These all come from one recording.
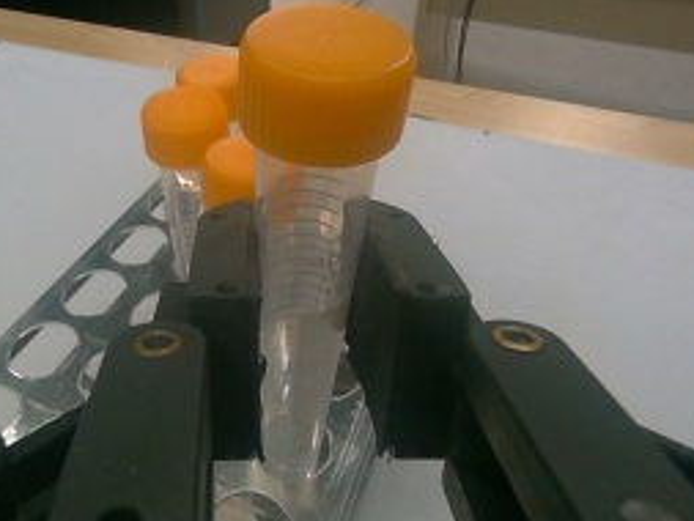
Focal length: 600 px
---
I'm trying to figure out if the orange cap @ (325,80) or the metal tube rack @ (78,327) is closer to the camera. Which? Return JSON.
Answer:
{"answer": "orange cap"}
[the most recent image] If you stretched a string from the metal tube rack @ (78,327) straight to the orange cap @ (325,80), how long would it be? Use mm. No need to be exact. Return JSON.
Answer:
{"answer_mm": 127}
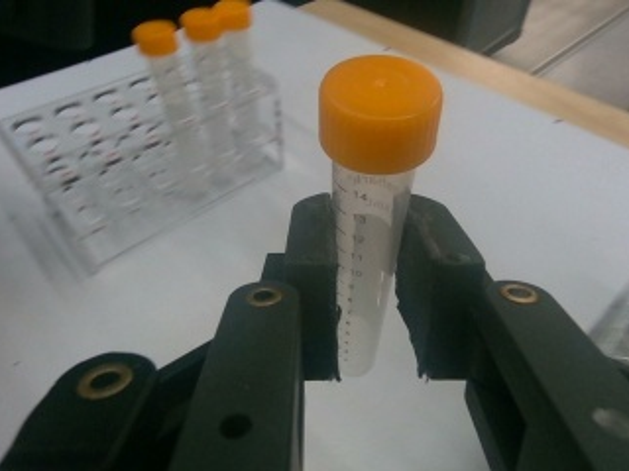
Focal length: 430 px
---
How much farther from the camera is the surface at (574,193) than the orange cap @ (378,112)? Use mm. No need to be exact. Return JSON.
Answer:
{"answer_mm": 251}
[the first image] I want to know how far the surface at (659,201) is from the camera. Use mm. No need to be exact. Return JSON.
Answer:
{"answer_mm": 350}
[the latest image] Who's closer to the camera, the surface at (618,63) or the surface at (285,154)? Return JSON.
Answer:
{"answer": "surface at (285,154)"}
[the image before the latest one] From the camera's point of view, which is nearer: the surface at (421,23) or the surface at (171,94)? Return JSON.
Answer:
{"answer": "surface at (171,94)"}
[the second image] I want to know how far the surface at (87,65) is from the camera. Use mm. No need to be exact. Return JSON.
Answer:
{"answer_mm": 447}
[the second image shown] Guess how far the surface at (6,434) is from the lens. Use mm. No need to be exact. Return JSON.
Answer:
{"answer_mm": 209}
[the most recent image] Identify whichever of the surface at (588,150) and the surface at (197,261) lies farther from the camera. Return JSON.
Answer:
{"answer": "surface at (588,150)"}
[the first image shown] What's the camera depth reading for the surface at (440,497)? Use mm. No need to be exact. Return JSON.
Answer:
{"answer_mm": 210}
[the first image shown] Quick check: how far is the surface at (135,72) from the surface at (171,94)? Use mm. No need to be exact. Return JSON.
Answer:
{"answer_mm": 330}
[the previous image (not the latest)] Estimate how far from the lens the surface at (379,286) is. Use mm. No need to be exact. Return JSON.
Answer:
{"answer_mm": 83}
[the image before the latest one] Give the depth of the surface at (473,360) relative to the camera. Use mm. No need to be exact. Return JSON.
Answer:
{"answer_mm": 75}
